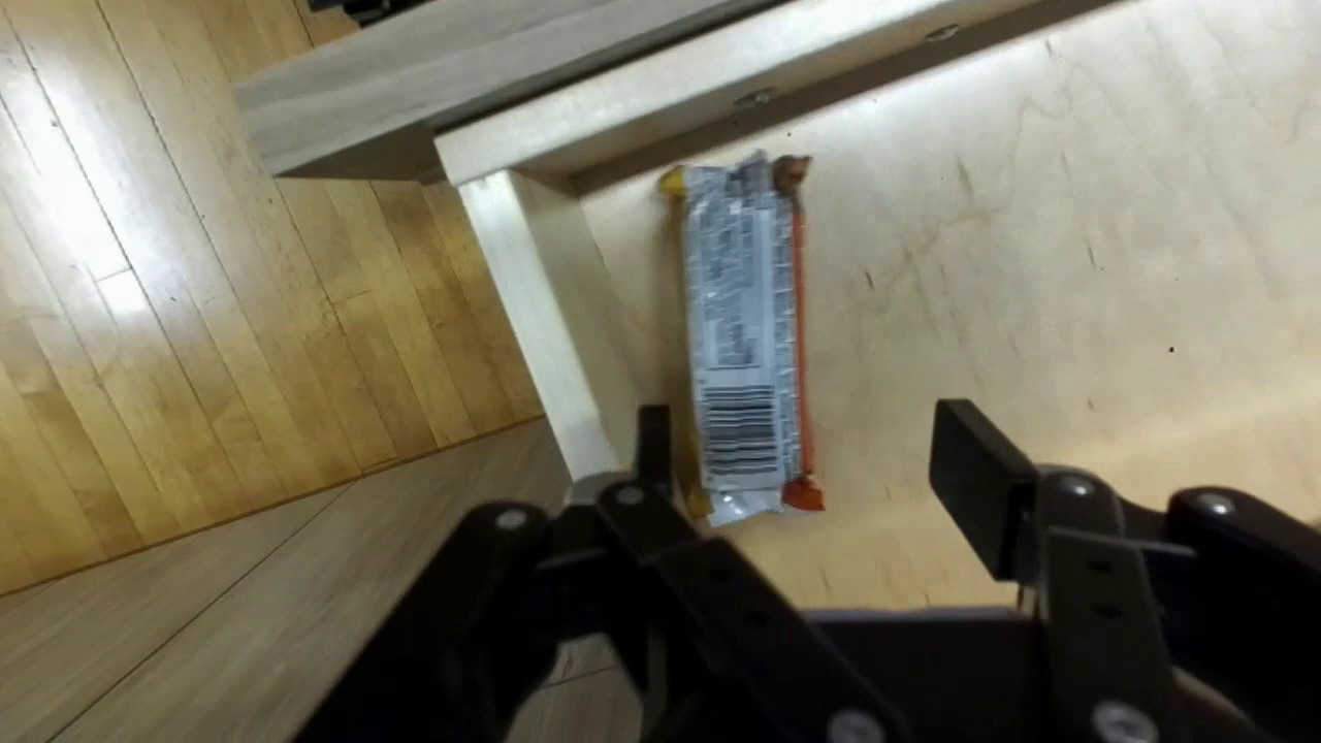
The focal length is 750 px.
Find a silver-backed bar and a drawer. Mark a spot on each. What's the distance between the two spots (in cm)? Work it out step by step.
Silver-backed bar: pixel (738, 329), depth ≈ 24.1 cm
Drawer: pixel (1012, 278), depth ≈ 26.1 cm
Offset in the image plane ≈ 9.9 cm
Depth offset = 26.1 - 24.1 = 2.0 cm
Distance = √(offset in the image plane² + depth offset²) = √(9.9² + 2.0²) = 10.1 cm
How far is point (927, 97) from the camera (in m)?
0.250
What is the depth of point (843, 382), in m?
0.273
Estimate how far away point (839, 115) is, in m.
0.253
